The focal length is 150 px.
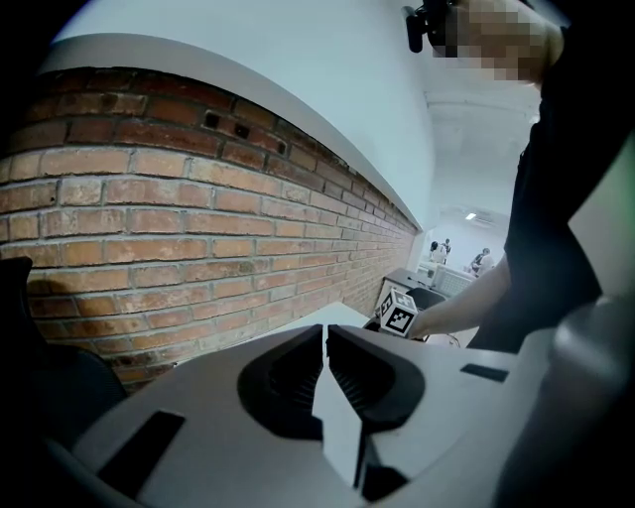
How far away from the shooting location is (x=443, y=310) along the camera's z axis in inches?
11.40

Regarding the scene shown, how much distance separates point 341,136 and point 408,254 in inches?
103.33

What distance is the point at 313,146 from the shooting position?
44.1cm

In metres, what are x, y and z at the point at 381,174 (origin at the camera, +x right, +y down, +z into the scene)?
(0.258, -0.326, 0.547)

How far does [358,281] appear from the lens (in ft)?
3.410

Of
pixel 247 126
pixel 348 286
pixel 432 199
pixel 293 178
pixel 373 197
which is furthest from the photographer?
pixel 432 199

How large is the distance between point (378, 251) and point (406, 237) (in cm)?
108.1

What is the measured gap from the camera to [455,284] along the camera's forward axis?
114.2 cm

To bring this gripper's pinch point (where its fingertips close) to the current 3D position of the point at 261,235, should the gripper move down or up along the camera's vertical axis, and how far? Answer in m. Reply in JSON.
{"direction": "up", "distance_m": 0.105}

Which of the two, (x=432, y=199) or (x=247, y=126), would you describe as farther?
(x=432, y=199)

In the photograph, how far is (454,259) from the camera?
3.543 m

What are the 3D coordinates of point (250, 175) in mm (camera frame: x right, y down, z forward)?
(-174, -201, 338)

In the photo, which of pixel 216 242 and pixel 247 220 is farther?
pixel 247 220

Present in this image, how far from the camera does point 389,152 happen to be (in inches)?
21.92

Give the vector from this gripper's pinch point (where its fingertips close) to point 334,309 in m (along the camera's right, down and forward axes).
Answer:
(0.081, 0.253, 0.680)

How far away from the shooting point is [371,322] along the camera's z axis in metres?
0.405

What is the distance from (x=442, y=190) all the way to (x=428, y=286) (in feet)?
6.815

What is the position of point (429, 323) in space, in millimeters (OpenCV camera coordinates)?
(264, 170, 291)

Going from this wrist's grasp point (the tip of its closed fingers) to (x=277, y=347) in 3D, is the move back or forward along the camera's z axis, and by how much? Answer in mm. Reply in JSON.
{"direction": "back", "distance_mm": 34}

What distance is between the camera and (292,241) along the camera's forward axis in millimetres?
504

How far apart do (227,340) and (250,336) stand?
0.086m

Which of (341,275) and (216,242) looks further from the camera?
(341,275)

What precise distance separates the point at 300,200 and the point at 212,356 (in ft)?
1.565

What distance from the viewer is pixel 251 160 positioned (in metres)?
0.326

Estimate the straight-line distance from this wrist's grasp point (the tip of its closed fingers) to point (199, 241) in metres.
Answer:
0.349

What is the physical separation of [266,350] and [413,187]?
53.95 inches

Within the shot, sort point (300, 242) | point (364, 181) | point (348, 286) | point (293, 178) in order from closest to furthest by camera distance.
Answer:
point (293, 178), point (300, 242), point (364, 181), point (348, 286)
